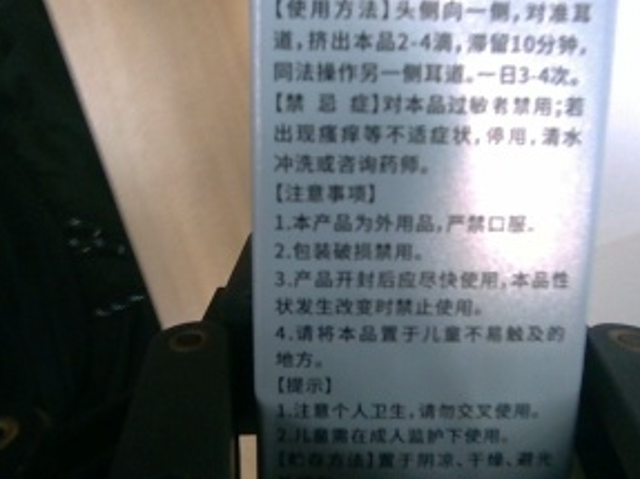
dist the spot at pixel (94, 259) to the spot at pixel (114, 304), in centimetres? approximately 3.3 cm
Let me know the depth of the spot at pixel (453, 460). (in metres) approximately 0.069 m
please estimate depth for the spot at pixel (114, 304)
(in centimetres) approximately 33.2 cm
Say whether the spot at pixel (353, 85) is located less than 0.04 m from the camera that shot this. no
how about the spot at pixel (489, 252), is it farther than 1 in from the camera yes
